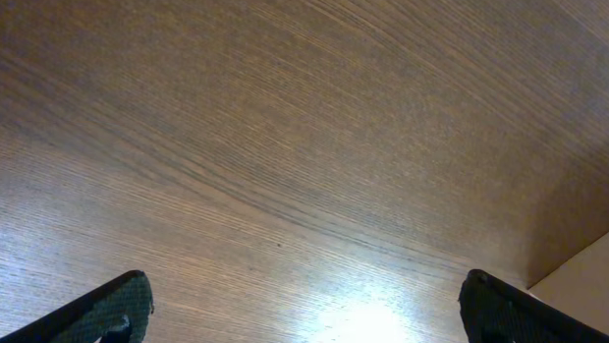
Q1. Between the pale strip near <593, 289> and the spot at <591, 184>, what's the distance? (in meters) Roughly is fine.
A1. Around 0.11 m

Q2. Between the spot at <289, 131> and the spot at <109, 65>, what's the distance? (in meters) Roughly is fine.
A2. Around 0.13 m

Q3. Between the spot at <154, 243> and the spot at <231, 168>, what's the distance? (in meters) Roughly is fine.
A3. Around 0.09 m

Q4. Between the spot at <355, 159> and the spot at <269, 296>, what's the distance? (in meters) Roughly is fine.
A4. Around 0.15 m

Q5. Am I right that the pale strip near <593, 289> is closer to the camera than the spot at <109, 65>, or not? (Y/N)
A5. N

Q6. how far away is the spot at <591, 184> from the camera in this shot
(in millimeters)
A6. Around 334 mm

